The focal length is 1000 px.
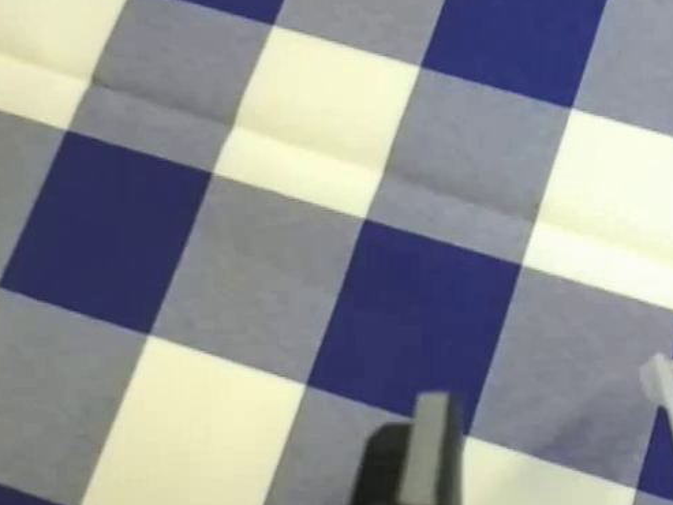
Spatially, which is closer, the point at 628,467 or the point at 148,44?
the point at 628,467

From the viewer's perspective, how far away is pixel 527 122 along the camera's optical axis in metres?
0.249

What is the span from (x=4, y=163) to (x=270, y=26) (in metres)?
0.075

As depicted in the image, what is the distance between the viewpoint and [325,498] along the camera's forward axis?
0.230 meters

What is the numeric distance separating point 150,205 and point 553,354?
0.350 ft

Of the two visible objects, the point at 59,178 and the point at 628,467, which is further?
the point at 59,178

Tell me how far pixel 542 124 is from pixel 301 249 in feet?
0.221

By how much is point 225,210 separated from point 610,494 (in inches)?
4.59

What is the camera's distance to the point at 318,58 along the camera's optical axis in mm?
266

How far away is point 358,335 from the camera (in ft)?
0.791

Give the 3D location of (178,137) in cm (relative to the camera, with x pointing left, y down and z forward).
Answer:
(3.9, -2.9, 26.7)

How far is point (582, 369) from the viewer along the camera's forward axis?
227 mm

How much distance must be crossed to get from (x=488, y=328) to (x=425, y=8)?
8.7 centimetres

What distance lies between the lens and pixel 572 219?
239 mm

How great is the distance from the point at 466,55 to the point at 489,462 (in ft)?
0.341

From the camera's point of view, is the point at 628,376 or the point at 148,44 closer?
the point at 628,376

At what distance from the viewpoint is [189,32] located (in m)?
0.276

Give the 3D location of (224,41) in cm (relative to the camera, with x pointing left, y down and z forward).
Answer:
(2.8, -5.4, 27.3)

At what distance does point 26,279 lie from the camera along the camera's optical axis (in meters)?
0.263

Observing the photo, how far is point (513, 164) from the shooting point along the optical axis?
247 millimetres

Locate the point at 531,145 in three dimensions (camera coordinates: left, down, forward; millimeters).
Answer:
(-48, -27, 247)
